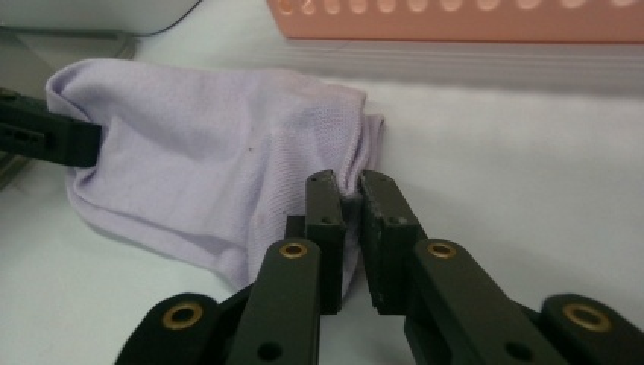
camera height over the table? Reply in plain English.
It's 4.3 inches up.
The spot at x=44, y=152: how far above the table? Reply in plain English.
Its height is 1.1 inches.
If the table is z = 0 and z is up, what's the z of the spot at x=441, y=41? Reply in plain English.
It's 0.0 inches up.
